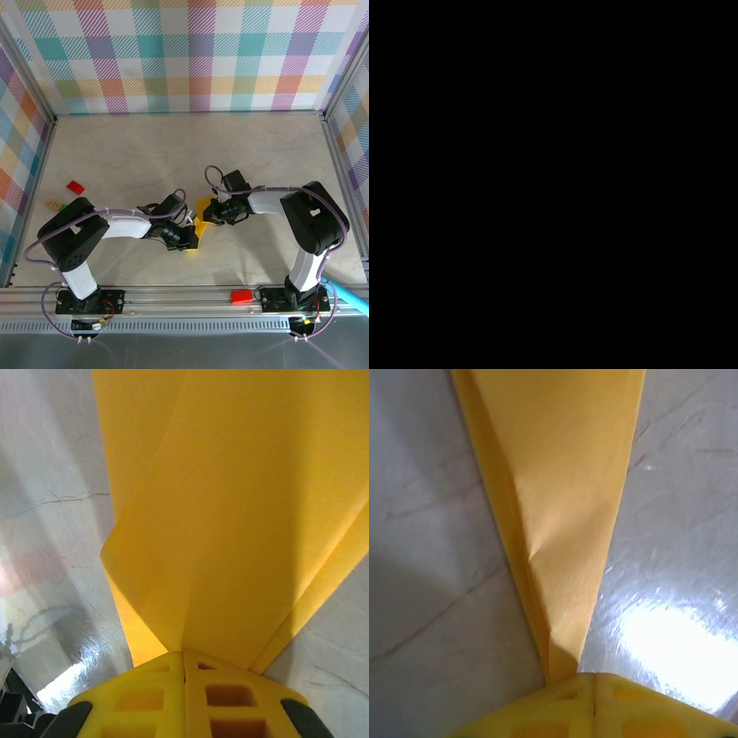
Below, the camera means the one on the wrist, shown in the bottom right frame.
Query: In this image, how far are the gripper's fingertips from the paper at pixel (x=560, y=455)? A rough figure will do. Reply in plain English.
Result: The Euclidean distance from the gripper fingertips to the paper at pixel (x=560, y=455) is 6 centimetres.
